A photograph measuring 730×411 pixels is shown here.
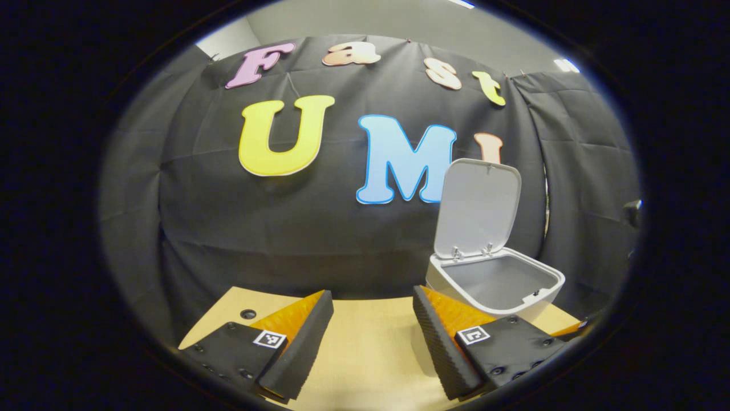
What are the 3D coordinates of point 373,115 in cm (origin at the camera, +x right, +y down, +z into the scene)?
(3.0, -36.4, 54.3)

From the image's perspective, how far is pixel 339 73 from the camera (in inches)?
20.03

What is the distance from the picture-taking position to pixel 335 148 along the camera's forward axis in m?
0.542

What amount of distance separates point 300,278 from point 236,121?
0.689 m

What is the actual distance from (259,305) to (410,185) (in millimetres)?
717

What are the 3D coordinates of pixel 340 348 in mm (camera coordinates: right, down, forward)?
(-66, 418, 352)

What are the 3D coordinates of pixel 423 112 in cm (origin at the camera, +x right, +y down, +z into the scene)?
(21.8, -41.6, 56.7)

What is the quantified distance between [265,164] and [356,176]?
29.7 cm

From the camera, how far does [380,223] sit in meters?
0.579

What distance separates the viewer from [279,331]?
71 millimetres

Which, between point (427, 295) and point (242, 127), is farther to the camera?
point (242, 127)

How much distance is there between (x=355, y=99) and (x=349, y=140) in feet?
0.616

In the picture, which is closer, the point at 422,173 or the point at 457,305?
the point at 457,305

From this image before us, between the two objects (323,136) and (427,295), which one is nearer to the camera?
(427,295)

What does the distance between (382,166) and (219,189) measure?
1.863 feet

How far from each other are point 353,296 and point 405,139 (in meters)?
0.647

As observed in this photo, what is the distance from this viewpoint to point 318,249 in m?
0.550

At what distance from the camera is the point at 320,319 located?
4.06 inches

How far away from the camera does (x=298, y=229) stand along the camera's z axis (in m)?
0.538

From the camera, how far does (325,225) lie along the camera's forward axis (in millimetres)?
550

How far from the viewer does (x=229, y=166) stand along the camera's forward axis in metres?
0.486
